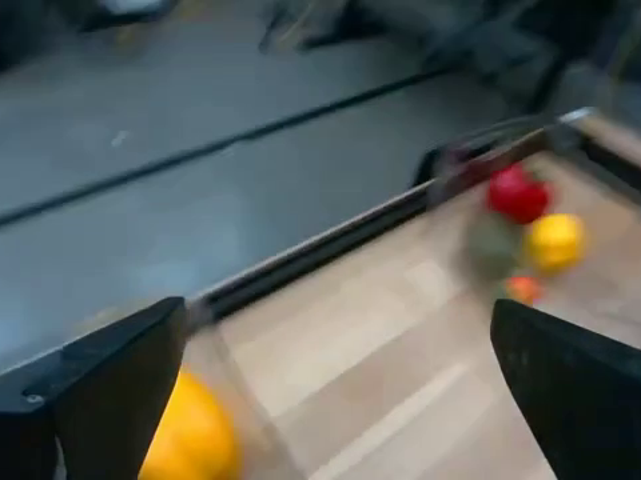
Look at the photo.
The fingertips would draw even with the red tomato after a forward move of 35.0 cm.
